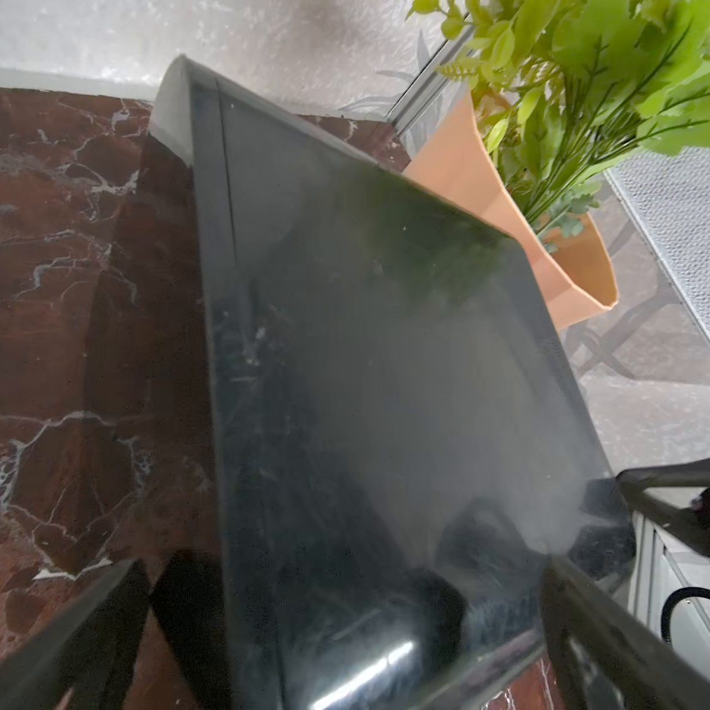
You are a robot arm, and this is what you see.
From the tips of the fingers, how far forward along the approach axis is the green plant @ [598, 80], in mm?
213 millimetres
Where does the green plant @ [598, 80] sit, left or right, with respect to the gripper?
right
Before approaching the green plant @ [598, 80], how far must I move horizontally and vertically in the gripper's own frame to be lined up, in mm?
151 millimetres right and 117 millimetres up
